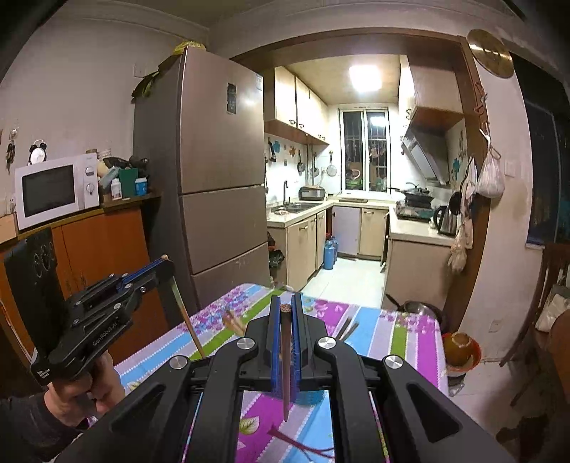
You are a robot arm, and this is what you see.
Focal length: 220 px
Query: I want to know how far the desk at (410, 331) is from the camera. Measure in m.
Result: approximately 0.537 m
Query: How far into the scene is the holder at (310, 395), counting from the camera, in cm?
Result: approximately 34.3 cm
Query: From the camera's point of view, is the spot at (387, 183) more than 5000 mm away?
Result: no
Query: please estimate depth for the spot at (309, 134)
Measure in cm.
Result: approximately 238.5 cm
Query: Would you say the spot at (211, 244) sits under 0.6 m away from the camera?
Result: no
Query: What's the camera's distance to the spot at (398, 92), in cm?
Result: approximately 204.4 cm
